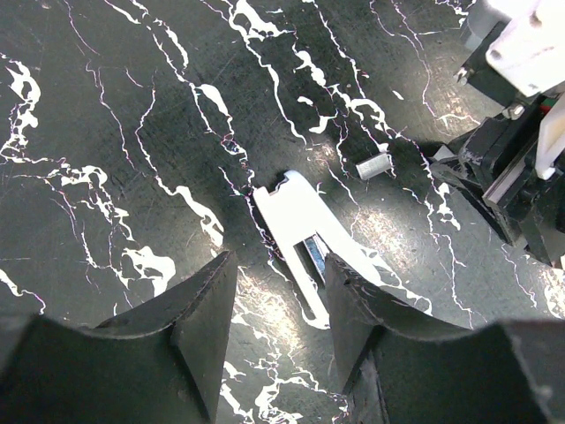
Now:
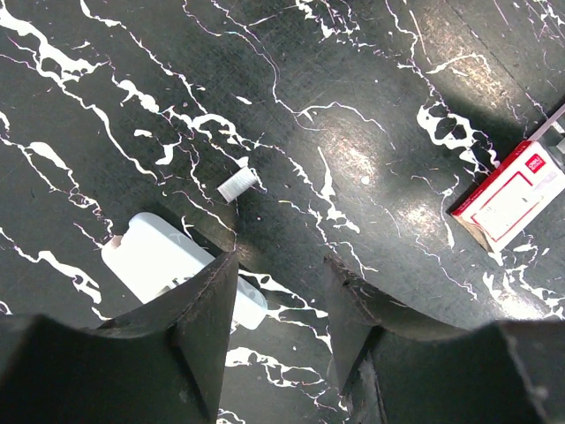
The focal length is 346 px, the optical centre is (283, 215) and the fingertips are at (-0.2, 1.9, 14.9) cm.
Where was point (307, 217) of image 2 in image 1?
[422, 207]
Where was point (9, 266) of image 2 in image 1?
[144, 193]
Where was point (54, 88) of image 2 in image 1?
[239, 41]
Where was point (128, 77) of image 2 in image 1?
[307, 49]
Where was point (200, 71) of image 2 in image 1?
[369, 61]
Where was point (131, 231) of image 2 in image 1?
[289, 183]
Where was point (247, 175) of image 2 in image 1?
[384, 160]
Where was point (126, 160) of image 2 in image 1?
[284, 120]
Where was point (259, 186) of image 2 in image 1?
[391, 172]
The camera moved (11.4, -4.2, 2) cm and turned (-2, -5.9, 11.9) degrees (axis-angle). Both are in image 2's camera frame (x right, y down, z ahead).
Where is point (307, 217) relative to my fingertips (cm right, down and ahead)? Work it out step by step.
Match in image 1: (422, 207)
Lens distortion: small
Without the rotation = (422, 207) rotated by (2, 5.9, -11.9) degrees = (459, 161)
Parallax in x = 459 − 307 = 152 px
Pixels from centre = 459 − 283 = 176 px
Depth = (focal length × move right − pixels from centre × move ahead) ÷ parallax = (346 × 11.4 − 176 × 2) ÷ 152 = (3944.4 − 352) ÷ 152 = 3592.4 ÷ 152 = 23.6 cm
Right of the camera = (x − centre x) × depth ÷ focal length = (307 − 283) × 23.6 ÷ 346 = 1.6 cm
Down from the camera = (y − centre y) × depth ÷ focal length = (217 − 215) × 23.6 ÷ 346 = 0.1 cm
Offset = (right, down, depth) − fingertips = (1.6, 0.1, 23.6) − (-0.2, 1.9, 14.9) = (1.8, -1.8, 8.7) cm
Between the fingers? no
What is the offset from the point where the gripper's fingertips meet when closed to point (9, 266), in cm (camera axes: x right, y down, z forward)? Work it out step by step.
Match in image 1: (144, 193)
Lens distortion: small
Without the rotation = (144, 193) rotated by (2, 5.9, -11.9) degrees = (181, 206)
Parallax in x = 181 − 9 = 172 px
Pixels from centre = 181 − 283 = -102 px
Depth = (focal length × move right − pixels from centre × move ahead) ÷ parallax = (346 × 11.4 − (-102) × 2) ÷ 172 = (3944.4 − (-204)) ÷ 172 = 4148.4 ÷ 172 = 24.1 cm
Right of the camera ≈ -19.4 cm
Down from the camera ≈ 3.6 cm
Offset = (right, down, depth) − fingertips = (-19.4, 3.6, 24.1) − (-0.2, 1.9, 14.9) = (-19.2, 1.7, 9.2) cm
Between the fingers? no
